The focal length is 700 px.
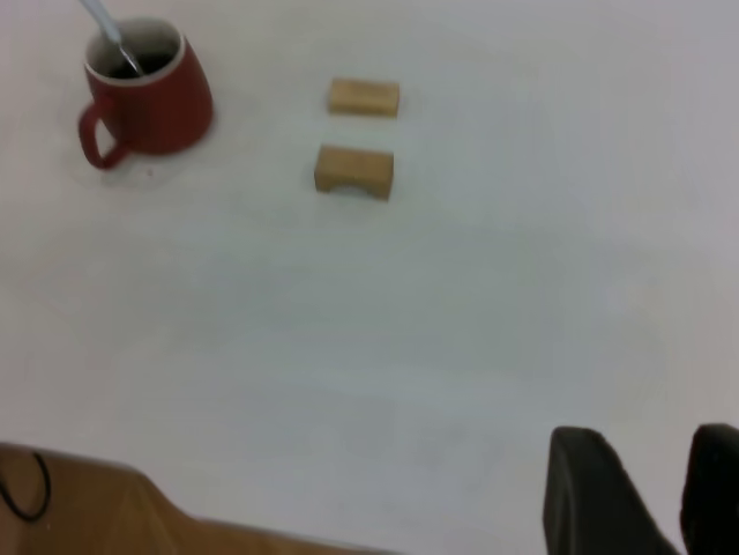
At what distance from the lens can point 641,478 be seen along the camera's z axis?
0.459 metres

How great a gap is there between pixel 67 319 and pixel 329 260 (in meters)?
0.197

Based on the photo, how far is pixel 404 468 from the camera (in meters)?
0.463

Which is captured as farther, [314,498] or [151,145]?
[151,145]

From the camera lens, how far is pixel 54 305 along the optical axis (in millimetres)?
525

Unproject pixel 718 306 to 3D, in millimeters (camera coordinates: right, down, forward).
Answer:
(260, 17, 519)

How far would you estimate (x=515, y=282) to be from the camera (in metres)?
0.531

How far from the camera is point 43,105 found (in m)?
0.620

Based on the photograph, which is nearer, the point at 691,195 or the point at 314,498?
the point at 314,498

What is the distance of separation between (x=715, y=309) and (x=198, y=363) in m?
0.377

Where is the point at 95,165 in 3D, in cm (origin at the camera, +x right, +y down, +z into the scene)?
(-21.8, -9.6, 57.6)

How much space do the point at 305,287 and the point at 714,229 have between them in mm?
321

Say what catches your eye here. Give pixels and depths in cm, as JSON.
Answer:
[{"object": "cup", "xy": [157, 103], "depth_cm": 55.1}]

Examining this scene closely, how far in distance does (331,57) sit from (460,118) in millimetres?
135

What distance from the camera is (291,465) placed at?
18.31 inches

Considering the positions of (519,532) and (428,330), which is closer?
(519,532)

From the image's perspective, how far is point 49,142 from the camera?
0.600 meters

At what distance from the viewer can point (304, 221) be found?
56.0 cm
